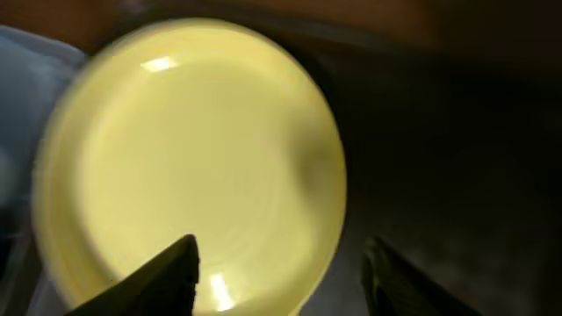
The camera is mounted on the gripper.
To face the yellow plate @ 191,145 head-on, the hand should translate 2.1 in to the left and 0.2 in up.
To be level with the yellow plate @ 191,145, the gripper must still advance 3.4 in.
